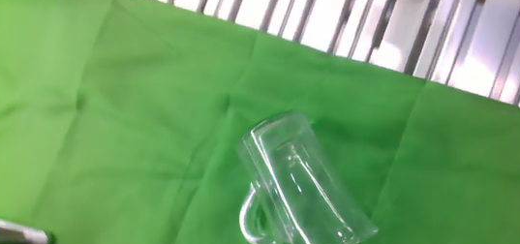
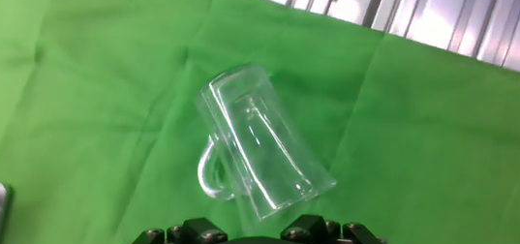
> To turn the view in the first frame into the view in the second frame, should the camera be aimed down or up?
down
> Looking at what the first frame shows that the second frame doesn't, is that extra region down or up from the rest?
up
